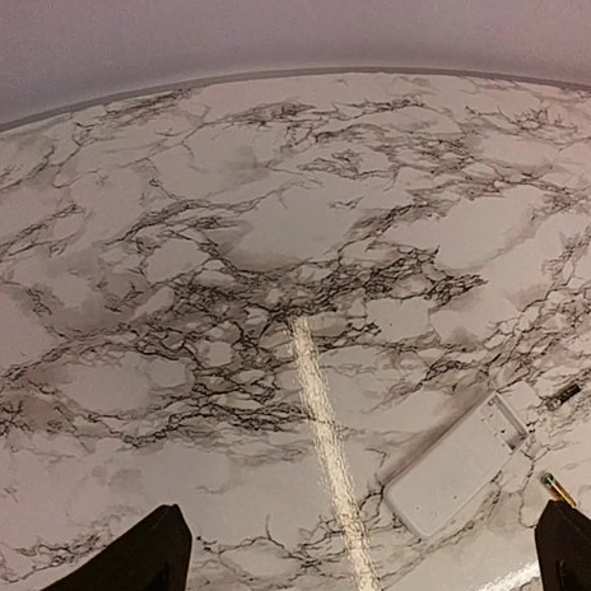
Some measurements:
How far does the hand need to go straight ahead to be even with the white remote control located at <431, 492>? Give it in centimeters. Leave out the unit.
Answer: 15.7
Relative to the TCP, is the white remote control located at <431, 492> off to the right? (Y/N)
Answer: Y
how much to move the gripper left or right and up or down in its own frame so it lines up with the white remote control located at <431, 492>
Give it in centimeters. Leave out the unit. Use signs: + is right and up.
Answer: [5.3, -16.1]
